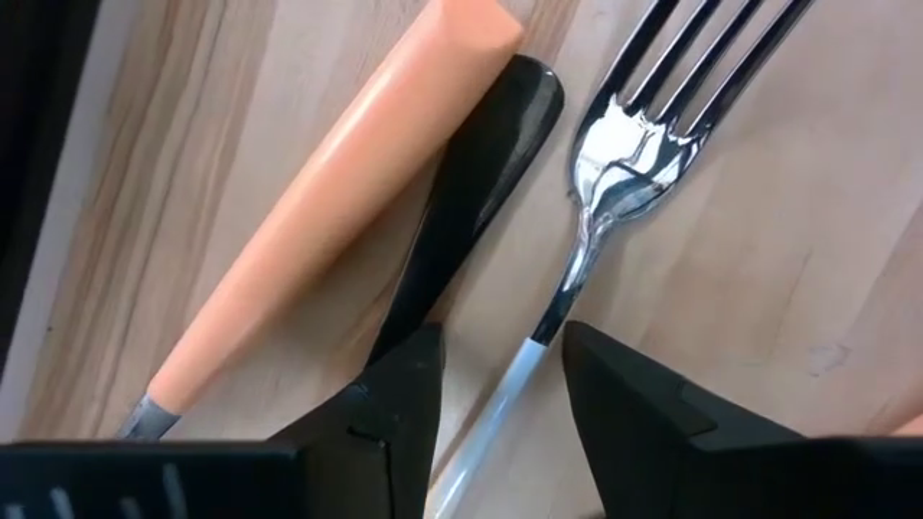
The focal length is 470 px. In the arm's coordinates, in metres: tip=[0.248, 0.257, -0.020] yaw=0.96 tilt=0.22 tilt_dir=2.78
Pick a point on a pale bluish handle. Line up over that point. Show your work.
Pale bluish handle: pixel (453, 482)
Where the gripper would land: (507, 344)
Error right in the image ≈ -0.012 m
Error up in the image ≈ -0.028 m
Image right, in the arm's axes = (cos(yaw), sin(yaw)) = (cos(0.96), sin(0.96)) = (0.574, 0.819)
Image up, in the arm's axes = (-sin(yaw), cos(yaw)) = (-0.819, 0.574)
Move = error right × image right + error up × image up = -0.012 × (0.574, 0.819) + (-0.028) × (-0.819, 0.574) = (0.016, -0.026) m
Target = tip + move = (0.248, 0.257) + (0.016, -0.026) = (0.264, 0.231) m
Distance to move = √(0.016² + (-0.026)²) = 0.031 m
Lined up before the move (within 0.02 m)? 0.031 ≥ 0.02, so no
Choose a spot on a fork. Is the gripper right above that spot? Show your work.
Fork: pixel (632, 153)
Where the gripper would land: (507, 344)
Error right in the image ≈ 0.023 m
Error up in the image ≈ 0.043 m
Image right, in the arm's axes = (cos(yaw), sin(yaw)) = (cos(0.96), sin(0.96)) = (0.574, 0.819)
Image up, in the arm's axes = (-sin(yaw), cos(yaw)) = (-0.819, 0.574)
Move = error right × image right + error up × image up = 0.023 × (0.574, 0.819) + 0.043 × (-0.819, 0.574) = (-0.022, 0.044) m
Target = tip + move = (0.248, 0.257) + (-0.022, 0.044) = (0.226, 0.301) m
Distance to move = √((-0.022)² + 0.044²) = 0.049 m
Lined up (within 0.02 m)? 0.049 ≥ 0.02, so no
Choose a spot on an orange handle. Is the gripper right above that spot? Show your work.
Orange handle: pixel (437, 72)
Where the gripper would land: (507, 344)
Error right in the image ≈ -0.013 m
Error up in the image ≈ 0.055 m
Image right, in the arm's axes = (cos(yaw), sin(yaw)) = (cos(0.96), sin(0.96)) = (0.574, 0.819)
Image up, in the arm's axes = (-sin(yaw), cos(yaw)) = (-0.819, 0.574)
Move = error right × image right + error up × image up = -0.013 × (0.574, 0.819) + 0.055 × (-0.819, 0.574) = (-0.053, 0.021) m
Target = tip + move = (0.248, 0.257) + (-0.053, 0.021) = (0.195, 0.278) m
Distance to move = √((-0.053)² + 0.021²) = 0.057 m
Lined up (within 0.02 m)? 0.057 ≥ 0.02, so no
